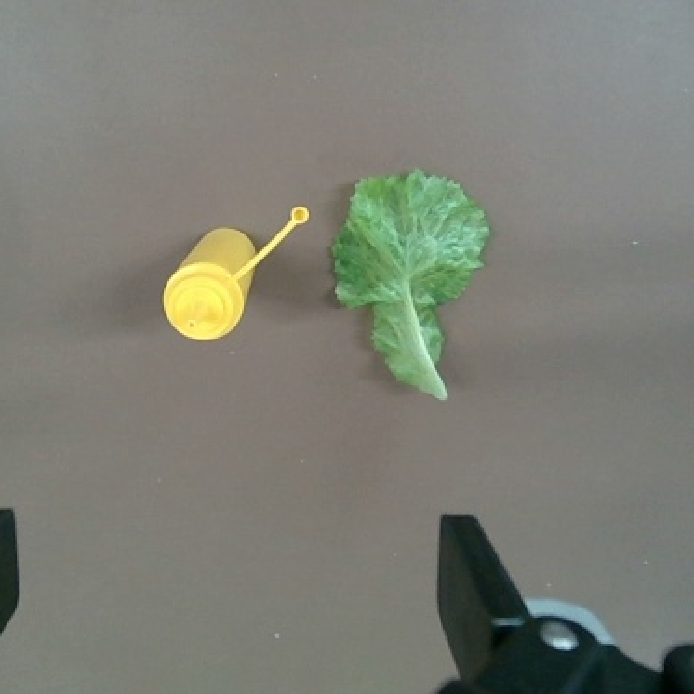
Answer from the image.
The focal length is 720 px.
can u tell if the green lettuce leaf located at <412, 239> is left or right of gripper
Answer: Right
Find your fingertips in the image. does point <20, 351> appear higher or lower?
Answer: Higher
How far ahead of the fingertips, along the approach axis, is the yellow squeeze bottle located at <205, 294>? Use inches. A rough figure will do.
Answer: 10 inches
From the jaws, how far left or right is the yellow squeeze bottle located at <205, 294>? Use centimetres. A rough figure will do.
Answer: Left 3 centimetres
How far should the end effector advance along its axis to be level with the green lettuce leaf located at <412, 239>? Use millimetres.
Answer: 381 millimetres
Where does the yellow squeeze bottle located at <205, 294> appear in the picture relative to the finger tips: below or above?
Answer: Above
